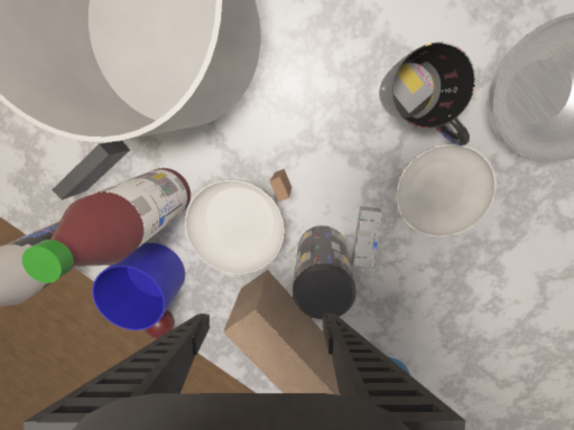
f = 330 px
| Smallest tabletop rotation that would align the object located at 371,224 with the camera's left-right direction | 85° |
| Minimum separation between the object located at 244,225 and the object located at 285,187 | 0.009 m |
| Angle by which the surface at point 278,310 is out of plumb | 0° |
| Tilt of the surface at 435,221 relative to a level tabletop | 33° |
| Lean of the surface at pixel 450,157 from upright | 61° |
